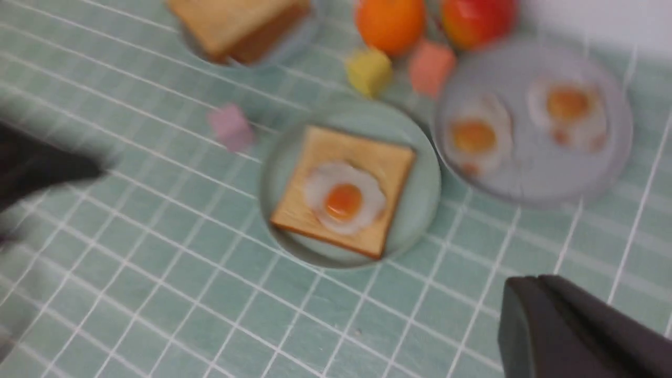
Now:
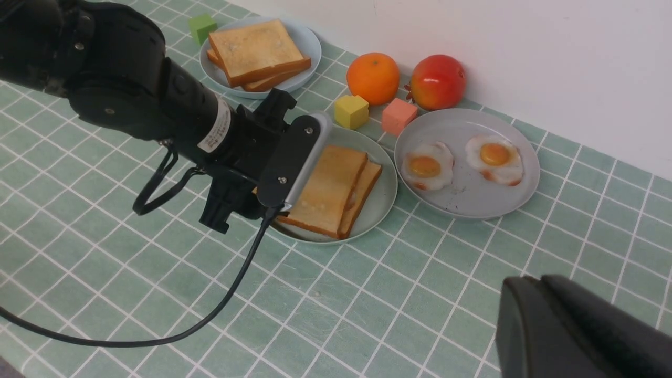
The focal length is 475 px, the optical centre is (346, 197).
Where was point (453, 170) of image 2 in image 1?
[513, 136]
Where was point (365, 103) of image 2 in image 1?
[383, 57]
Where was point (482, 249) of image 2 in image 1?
[563, 246]
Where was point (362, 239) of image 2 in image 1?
[404, 251]
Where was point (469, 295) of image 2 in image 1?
hidden
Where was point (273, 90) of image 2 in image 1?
moved
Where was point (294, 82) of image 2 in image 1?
[296, 39]
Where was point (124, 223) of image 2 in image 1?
[128, 262]
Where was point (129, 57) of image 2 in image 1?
moved
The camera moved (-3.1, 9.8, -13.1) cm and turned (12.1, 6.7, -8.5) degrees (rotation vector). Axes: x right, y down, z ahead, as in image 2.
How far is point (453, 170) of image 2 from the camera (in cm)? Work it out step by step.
Same point in image 1: (513, 136)
Lens distortion: small
Without the rotation = (513, 136) rotated by (-12.1, -6.7, 8.5) degrees = (452, 257)
Shift in y = 257 - 170 = 87 px
Pixels from centre = 257 - 197 = 60 px
Depth = (focal length * move down - pixels from centre * move ahead) / shift = (475 * 9.8 - 60 * (-13.1)) / 87 = (4655 - (-786)) / 87 = 5441 / 87 = 62.5 cm
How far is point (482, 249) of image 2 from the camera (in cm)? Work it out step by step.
Same point in image 1: (563, 246)
Lens distortion: small
Without the rotation = (563, 246) rotated by (-12.1, -6.7, 8.5) degrees = (491, 375)
Shift in y = 375 - 249 = 126 px
Pixels from centre = 375 - 197 = 178 px
Depth = (focal length * move down - pixels from centre * move ahead) / shift = (475 * 9.8 - 178 * (-13.1)) / 126 = (4655 - (-2331.8)) / 126 = 6986.8 / 126 = 55.5 cm
